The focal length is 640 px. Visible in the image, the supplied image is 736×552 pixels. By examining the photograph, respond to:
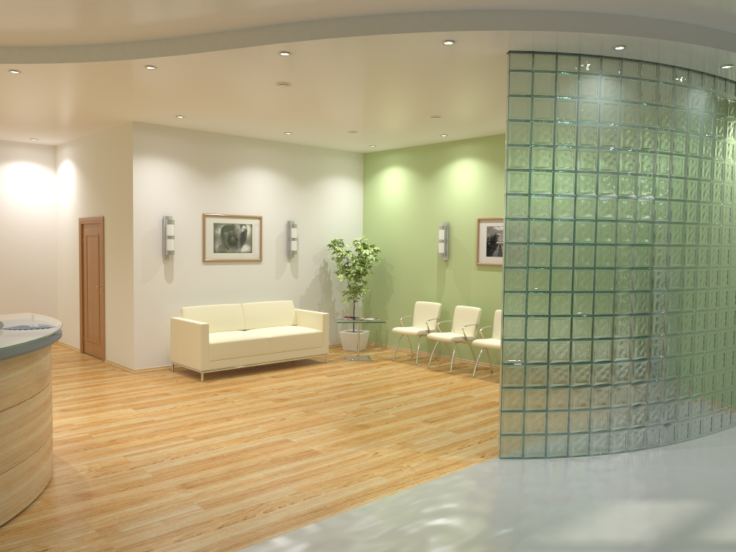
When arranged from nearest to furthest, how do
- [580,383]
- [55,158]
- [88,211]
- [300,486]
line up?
1. [300,486]
2. [580,383]
3. [88,211]
4. [55,158]

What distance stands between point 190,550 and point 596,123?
4.37 metres

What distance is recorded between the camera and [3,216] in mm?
10264

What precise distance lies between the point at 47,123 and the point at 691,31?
7831 mm

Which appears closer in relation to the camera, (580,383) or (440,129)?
(580,383)

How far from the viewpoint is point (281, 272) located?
10095 millimetres

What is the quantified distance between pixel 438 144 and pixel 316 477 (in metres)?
6.35

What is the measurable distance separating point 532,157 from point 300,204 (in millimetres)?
5633

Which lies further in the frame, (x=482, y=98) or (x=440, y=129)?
(x=440, y=129)

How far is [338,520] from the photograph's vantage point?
4.11 metres

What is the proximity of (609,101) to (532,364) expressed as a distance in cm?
227

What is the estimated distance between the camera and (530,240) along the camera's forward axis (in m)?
5.24

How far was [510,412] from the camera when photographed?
5311 millimetres

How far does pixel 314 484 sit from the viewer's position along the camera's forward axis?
186 inches

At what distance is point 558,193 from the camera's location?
206 inches

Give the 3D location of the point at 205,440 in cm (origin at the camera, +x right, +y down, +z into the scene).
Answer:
(-146, 148, 573)

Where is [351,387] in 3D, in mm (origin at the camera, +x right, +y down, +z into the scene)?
(-209, 1380, 7869)

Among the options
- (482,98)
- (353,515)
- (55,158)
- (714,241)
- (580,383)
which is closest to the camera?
(353,515)

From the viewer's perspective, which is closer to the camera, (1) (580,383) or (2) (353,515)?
(2) (353,515)

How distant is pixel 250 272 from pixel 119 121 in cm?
279

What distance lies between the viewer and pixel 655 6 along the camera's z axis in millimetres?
4554

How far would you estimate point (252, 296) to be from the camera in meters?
9.76

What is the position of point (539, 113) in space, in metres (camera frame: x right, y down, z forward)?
(1.40, -1.33, 5.20)
